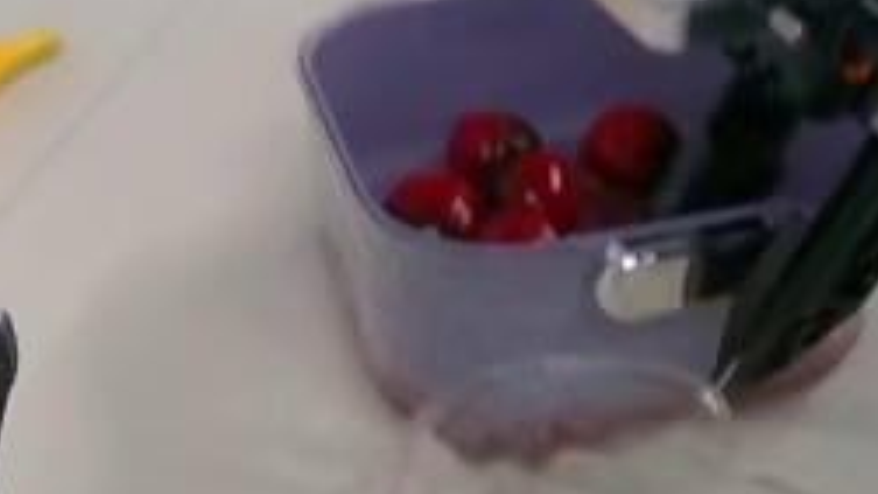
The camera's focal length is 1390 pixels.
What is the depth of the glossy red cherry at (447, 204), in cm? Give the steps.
Physical span ~ 2.9 cm
Opposite edges: (393, 189), (484, 214)
Apparent span = sqrt((484 - 393)**2 + (214 - 189)**2) = 94 px
Depth = focal length * physical span / apparent span = 1390 * 2.9 / 94 = 42.9 cm
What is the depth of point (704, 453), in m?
0.369
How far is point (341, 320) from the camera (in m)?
0.421
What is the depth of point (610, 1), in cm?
28.1
